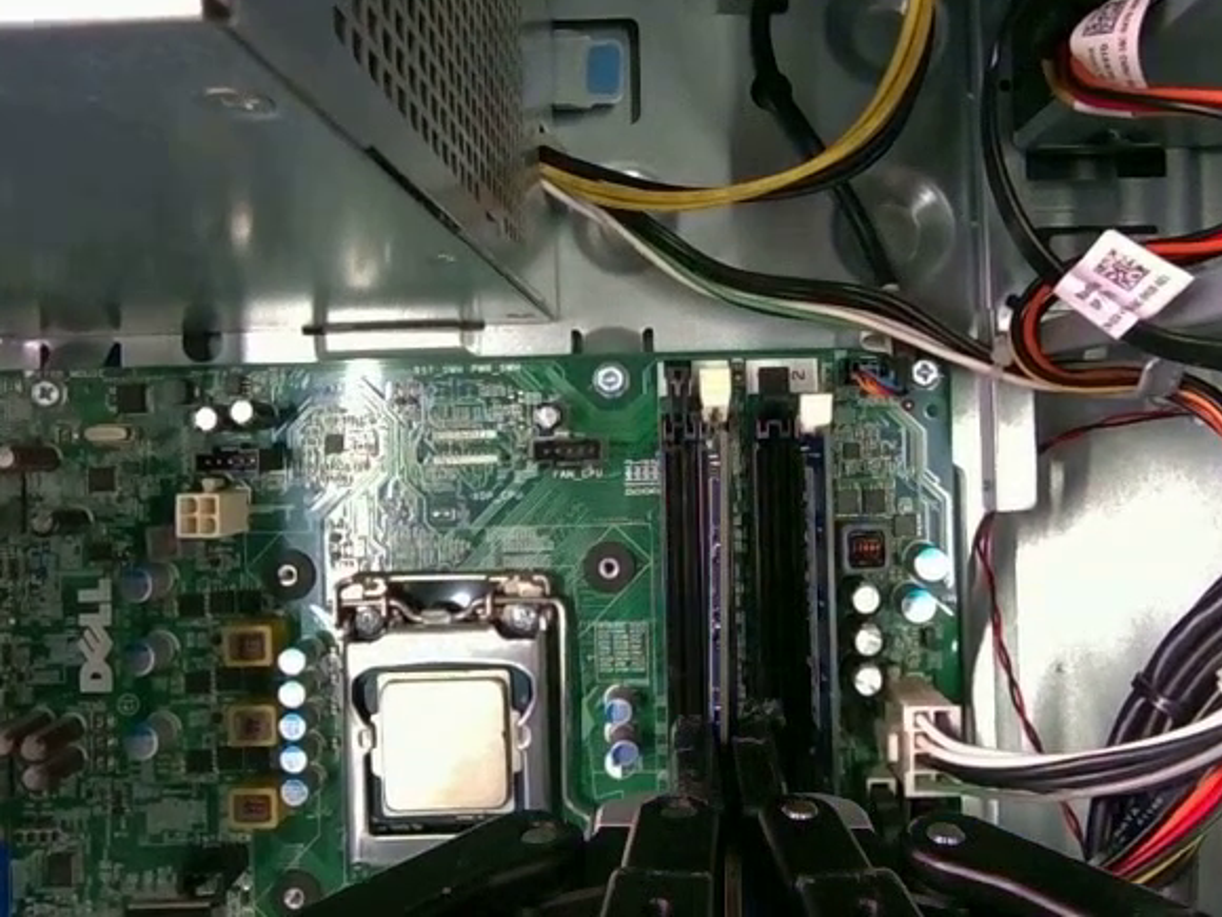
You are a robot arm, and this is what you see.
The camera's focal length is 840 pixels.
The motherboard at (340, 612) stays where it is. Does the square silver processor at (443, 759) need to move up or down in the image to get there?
up
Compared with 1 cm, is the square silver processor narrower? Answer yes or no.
no
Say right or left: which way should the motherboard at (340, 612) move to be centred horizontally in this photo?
right
